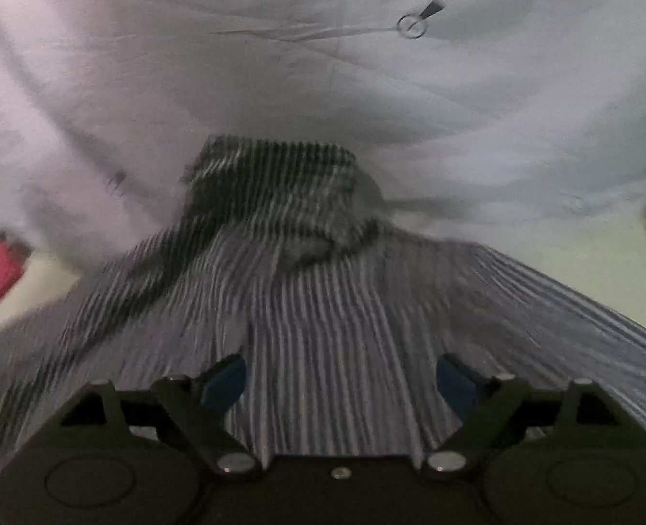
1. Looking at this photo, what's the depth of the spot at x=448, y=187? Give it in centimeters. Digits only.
35.0
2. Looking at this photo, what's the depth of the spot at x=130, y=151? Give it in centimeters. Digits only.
39.0
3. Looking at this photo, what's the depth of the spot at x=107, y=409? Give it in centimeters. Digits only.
7.0
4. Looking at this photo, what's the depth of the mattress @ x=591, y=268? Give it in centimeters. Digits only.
27.3
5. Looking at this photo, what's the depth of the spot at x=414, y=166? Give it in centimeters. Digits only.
34.7
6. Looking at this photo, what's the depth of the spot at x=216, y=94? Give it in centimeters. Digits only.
33.6
